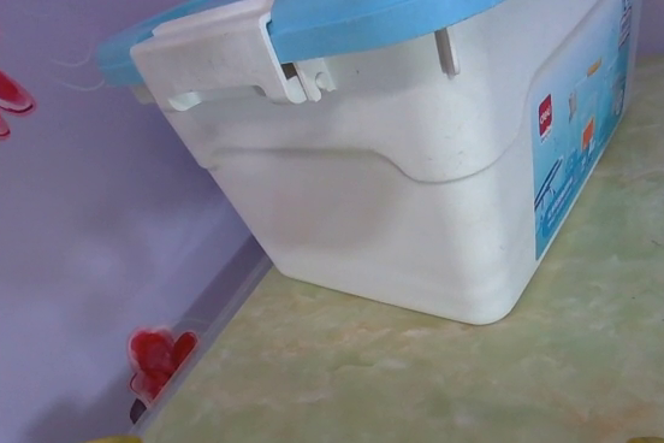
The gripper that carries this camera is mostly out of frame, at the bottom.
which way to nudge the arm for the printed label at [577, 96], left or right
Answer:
right
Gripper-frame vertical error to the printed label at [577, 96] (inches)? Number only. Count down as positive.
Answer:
-1.4
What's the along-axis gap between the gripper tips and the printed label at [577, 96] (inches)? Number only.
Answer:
8.3
